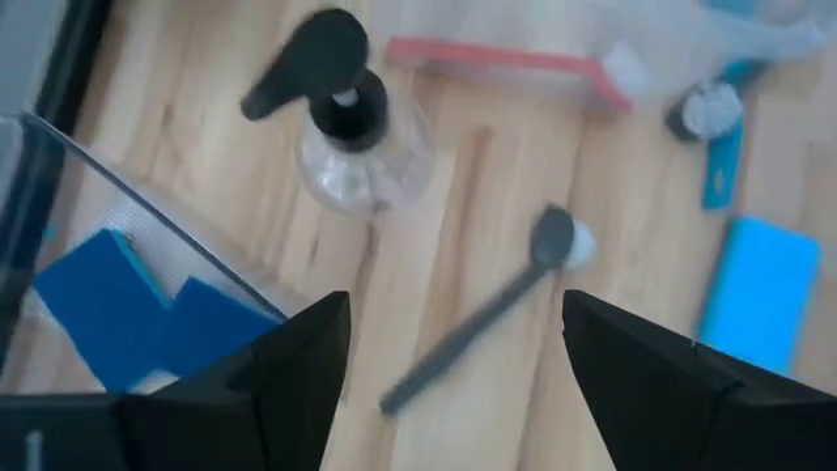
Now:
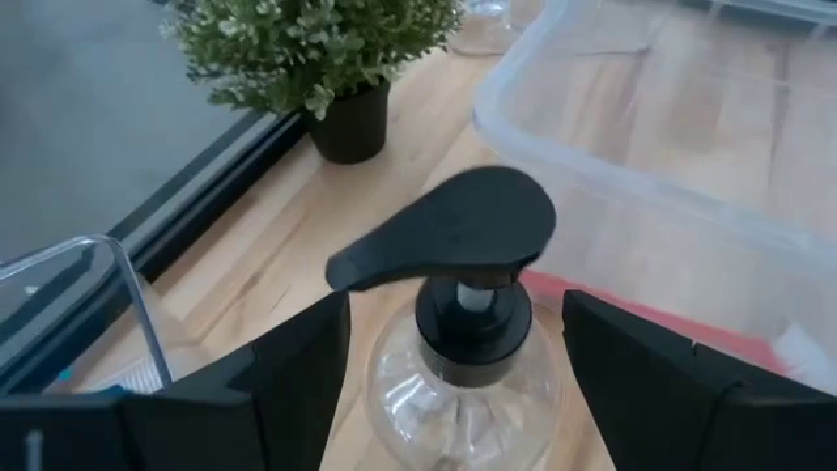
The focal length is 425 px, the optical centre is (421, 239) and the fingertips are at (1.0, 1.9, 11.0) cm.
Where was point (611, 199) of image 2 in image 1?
out of view
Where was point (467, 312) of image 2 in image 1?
[345, 106]
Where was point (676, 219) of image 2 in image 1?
out of view
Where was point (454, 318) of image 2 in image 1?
[338, 113]
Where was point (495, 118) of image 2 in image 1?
out of view
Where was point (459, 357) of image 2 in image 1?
[351, 135]
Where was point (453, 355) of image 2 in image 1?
[346, 135]
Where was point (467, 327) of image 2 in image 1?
[349, 115]
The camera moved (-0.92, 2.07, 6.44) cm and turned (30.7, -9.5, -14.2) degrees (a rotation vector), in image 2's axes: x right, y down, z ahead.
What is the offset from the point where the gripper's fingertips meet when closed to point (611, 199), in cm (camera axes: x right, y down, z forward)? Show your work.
Same point in image 1: out of view, so can't triangulate
Estimated depth ≈ 16.2 cm
Right of the camera = (x - centre x) × depth / focal length = (611 - 421) × 16.2 / 425 = 7.2 cm
Down from the camera = (y - centre y) × depth / focal length = (199 - 239) × 16.2 / 425 = -1.5 cm
Offset = (right, down, depth) - fingertips = (7.2, -1.5, 16.2) - (1.0, 1.9, 11.0) = (6.2, -3.4, 5.2) cm
Would closing now pinch that exact spot? no
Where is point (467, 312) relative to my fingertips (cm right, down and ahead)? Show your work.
Same point in image 1: (345, 106)
Lens distortion: small
Without the rotation = (345, 106) rotated by (-30.7, 9.5, 14.2) degrees = (424, 333)
Parallax in x = 424 - 467 = -43 px
Pixels from centre = 424 - 421 = 3 px
Depth = (focal length × move right - pixels from centre × move ahead) / parallax = (425 × (-0.92) - 3 × 6.44) / (-43) = (-391 - 19.32) / (-43) = -410.32 / (-43) = 9.5 cm
Right of the camera = (x - centre x) × depth / focal length = (467 - 421) × 9.5 / 425 = 1.0 cm
Down from the camera = (y - centre y) × depth / focal length = (312 - 239) × 9.5 / 425 = 1.6 cm
Offset = (right, down, depth) - fingertips = (1.0, 1.6, 9.5) - (1.0, 1.9, 11.0) = (0.0, -0.3, -1.5) cm
Would closing now pinch that exact spot? yes
